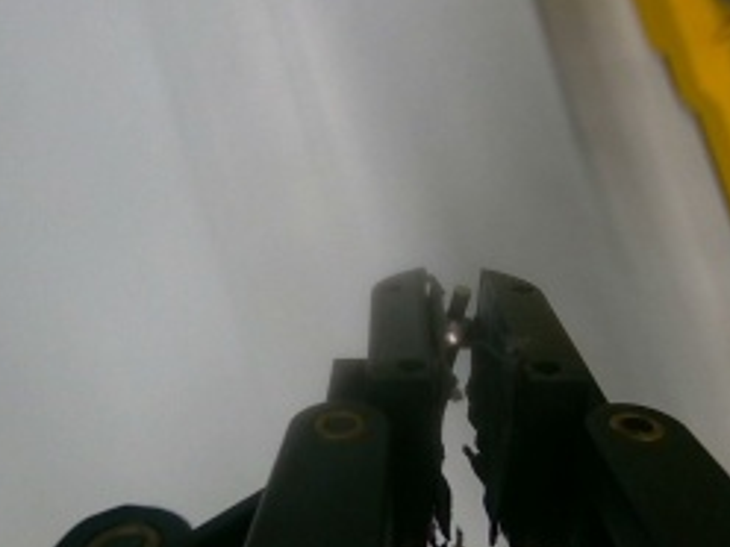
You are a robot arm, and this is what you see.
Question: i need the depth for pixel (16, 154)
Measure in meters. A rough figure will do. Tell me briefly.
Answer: From the lens, pixel (16, 154) is about 0.24 m away.

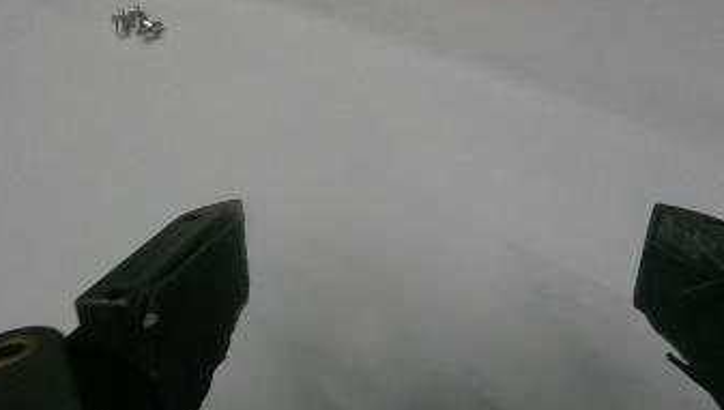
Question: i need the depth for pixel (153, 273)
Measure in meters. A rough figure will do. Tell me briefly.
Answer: From the lens, pixel (153, 273) is about 0.07 m away.

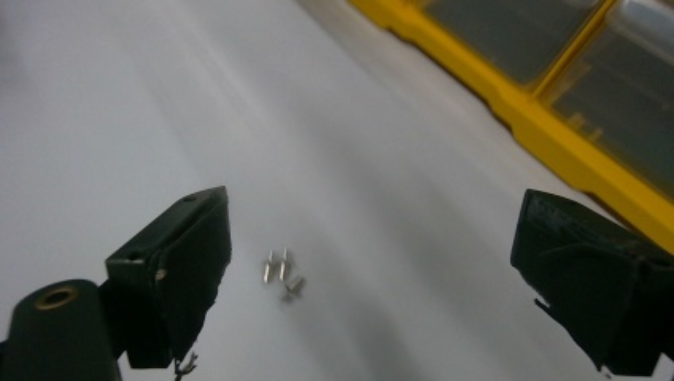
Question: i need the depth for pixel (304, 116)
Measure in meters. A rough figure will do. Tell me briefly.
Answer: From the lens, pixel (304, 116) is about 0.25 m away.

